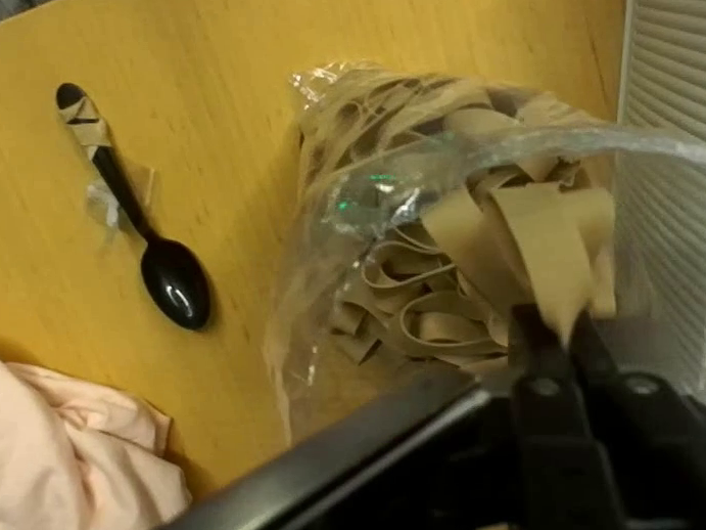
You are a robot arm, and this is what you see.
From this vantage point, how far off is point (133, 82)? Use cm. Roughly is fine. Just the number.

44

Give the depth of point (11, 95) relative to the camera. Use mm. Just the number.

451

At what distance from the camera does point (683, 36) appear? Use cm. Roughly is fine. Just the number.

31

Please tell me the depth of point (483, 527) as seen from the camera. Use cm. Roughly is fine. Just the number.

12

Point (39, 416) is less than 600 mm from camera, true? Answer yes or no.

Yes.

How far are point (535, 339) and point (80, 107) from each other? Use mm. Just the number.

362

